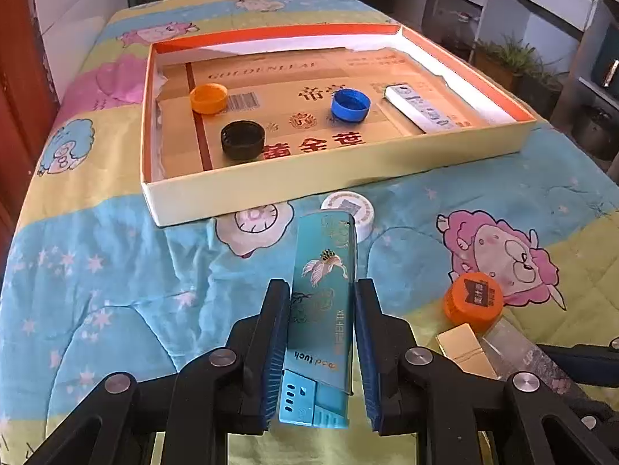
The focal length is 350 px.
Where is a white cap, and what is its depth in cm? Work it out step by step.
Position in the image: (366, 212)
Edges: (332, 193), (371, 228)
Span in pixels = √((371 - 332)² + (228 - 193)²) = 52 px
True span ≈ 3.0 cm
Depth = focal length × true span / span in pixels = 350 × 3.0 / 52 = 20.2 cm
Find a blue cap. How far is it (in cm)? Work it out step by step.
Position in the image: (350, 105)
Edges: (332, 100), (368, 109)
Span in pixels = √((368 - 332)² + (109 - 100)²) = 37 px
True span ≈ 3.1 cm
Depth = focal length × true span / span in pixels = 350 × 3.1 / 37 = 29.3 cm
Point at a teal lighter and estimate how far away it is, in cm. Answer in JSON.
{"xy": [316, 392], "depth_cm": 10.0}
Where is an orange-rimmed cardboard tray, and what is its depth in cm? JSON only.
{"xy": [280, 76], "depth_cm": 32.3}
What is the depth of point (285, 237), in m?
0.189
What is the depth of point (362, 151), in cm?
20.2
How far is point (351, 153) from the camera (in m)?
0.200
